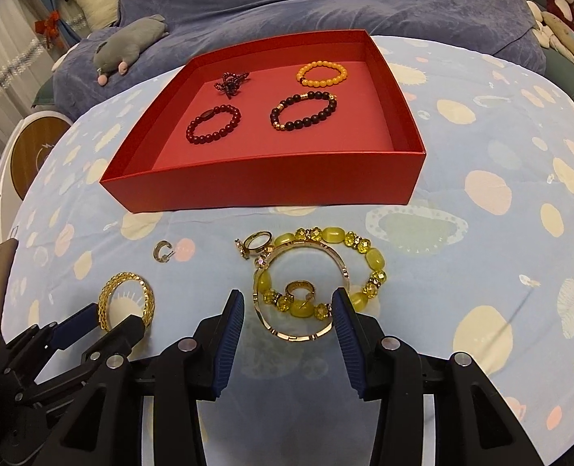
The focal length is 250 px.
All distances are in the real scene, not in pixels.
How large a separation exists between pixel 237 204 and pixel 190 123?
0.478 ft

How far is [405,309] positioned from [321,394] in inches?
2.66

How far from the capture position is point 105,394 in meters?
0.050

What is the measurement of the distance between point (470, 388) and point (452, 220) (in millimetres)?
127

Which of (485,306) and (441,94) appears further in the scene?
(441,94)

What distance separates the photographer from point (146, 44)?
76.8 cm

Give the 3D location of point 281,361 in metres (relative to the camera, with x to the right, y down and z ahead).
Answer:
(-0.003, 0.073, 0.130)

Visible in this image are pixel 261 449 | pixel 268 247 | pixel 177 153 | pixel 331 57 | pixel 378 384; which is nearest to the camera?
pixel 378 384

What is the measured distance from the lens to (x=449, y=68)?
0.247m

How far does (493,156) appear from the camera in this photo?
0.165 meters

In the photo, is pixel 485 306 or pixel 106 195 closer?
pixel 485 306

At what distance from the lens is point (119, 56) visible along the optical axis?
27.09 inches

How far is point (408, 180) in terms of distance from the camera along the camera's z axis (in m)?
0.137

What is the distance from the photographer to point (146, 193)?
0.584 ft

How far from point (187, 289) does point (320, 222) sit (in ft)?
0.337

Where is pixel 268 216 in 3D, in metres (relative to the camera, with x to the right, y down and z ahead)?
(-0.013, -0.012, 0.178)

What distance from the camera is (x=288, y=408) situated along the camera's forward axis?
11.6cm

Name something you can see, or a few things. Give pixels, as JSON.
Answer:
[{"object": "gold bangle", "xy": [302, 291]}, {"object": "yellow bead bracelet", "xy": [326, 270]}]
